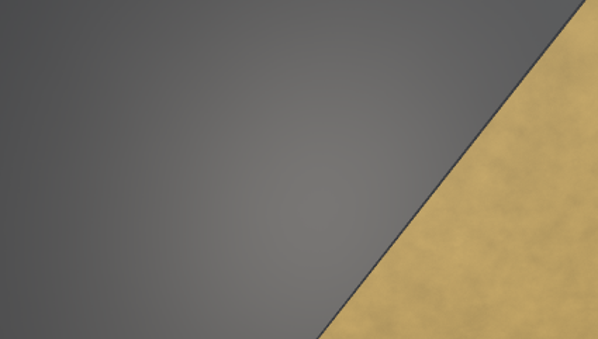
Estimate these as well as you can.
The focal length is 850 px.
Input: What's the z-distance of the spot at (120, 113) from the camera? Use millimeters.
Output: 442 mm.
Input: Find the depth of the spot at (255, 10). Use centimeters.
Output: 40.7 cm.
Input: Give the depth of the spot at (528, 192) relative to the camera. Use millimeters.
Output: 1242 mm.
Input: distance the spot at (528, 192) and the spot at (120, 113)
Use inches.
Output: 35.8 in.
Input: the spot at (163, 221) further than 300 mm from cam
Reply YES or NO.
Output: YES.
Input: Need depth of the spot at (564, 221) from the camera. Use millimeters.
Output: 1256 mm.
